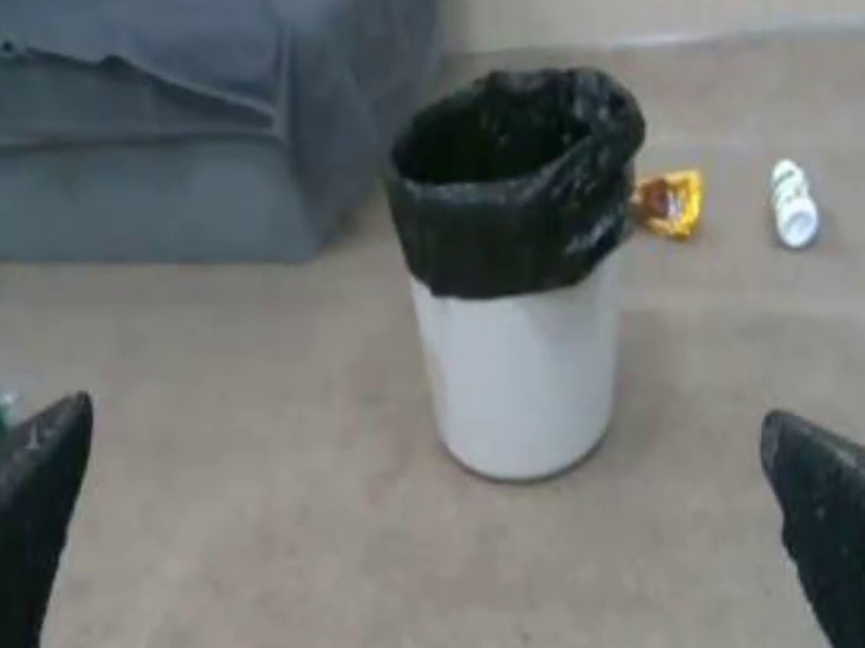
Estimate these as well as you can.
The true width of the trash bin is 20.1 cm.
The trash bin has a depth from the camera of 71.2 cm.
